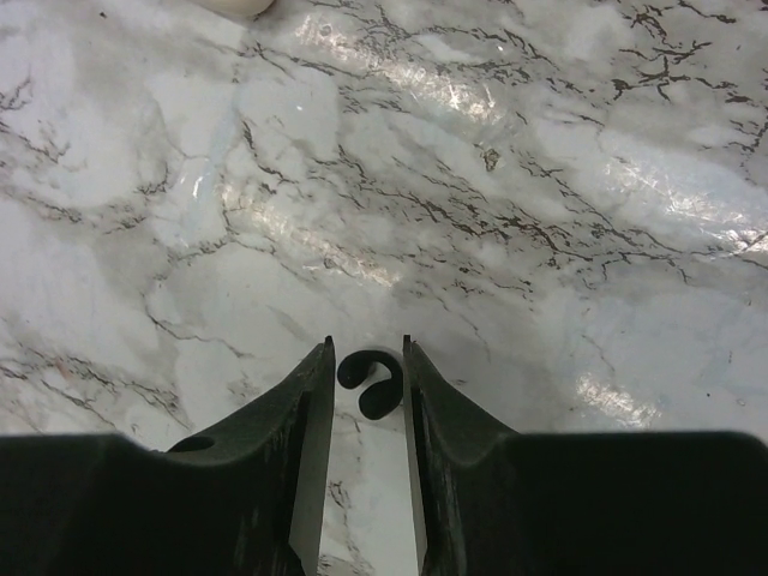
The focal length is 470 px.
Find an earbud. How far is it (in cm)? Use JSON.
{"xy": [381, 401], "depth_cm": 18.4}
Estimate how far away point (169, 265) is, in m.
0.203
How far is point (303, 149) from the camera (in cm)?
17.4
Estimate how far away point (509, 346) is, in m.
0.169
